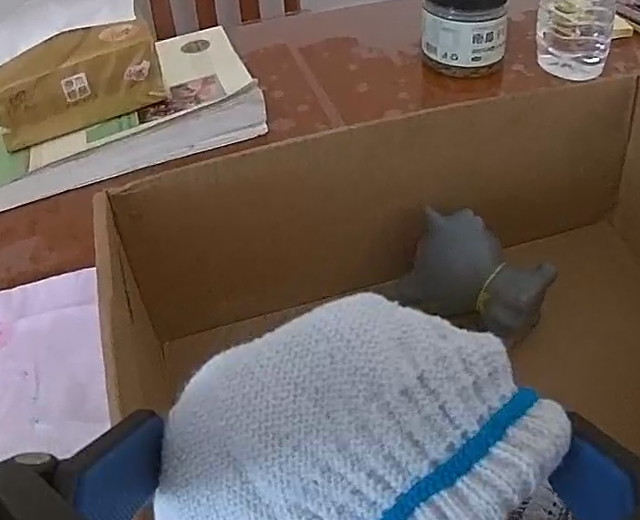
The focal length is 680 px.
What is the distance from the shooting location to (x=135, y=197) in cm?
28.8

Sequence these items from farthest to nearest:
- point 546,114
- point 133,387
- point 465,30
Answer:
point 465,30
point 546,114
point 133,387

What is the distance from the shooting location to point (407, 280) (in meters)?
0.349

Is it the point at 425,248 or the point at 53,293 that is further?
the point at 53,293

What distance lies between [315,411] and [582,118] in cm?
27.2

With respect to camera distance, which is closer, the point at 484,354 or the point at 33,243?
the point at 484,354

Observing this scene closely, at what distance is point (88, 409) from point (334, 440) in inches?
9.64

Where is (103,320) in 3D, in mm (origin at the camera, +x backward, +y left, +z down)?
(-226, 75, 21)

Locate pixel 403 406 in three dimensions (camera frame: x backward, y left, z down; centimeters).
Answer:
(-11.6, -1.5, 2.6)

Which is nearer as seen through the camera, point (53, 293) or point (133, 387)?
point (133, 387)

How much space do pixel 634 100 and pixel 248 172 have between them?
8.24 inches

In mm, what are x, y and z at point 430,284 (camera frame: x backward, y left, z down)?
(-336, -55, 12)

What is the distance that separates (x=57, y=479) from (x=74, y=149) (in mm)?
404

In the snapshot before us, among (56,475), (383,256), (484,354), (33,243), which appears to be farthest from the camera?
(33,243)

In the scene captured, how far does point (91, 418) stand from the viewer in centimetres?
32.0

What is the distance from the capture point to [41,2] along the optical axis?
44.7 cm

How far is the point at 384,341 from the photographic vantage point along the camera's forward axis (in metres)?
0.124

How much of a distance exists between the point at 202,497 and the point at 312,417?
2.7 centimetres

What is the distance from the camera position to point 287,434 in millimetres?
118

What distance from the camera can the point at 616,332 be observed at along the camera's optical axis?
13.13 inches

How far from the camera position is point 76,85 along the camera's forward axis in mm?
453

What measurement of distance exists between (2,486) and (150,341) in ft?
0.746

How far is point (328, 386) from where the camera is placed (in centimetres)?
12.0
